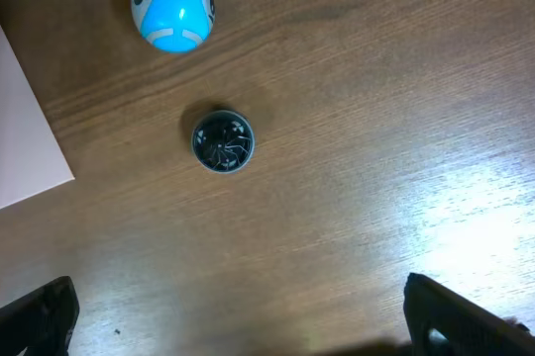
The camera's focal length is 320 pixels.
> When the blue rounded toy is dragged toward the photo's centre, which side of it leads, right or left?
right
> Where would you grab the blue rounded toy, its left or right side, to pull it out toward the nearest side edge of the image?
left
